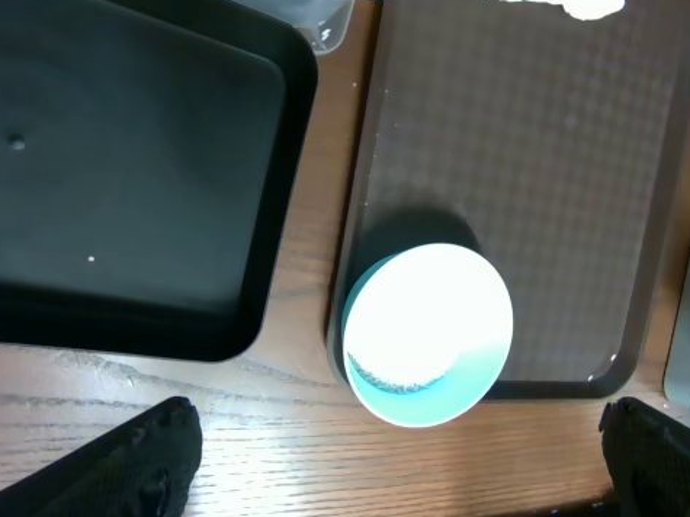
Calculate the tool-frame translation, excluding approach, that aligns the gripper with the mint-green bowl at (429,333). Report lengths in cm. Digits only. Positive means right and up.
2.1, -12.5

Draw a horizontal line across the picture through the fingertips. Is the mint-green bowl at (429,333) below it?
no

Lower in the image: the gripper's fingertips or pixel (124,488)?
pixel (124,488)

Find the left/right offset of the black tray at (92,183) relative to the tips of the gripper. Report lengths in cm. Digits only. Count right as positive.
-16.6

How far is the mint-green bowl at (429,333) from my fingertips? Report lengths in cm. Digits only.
24.3

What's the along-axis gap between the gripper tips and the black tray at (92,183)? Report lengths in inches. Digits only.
6.8

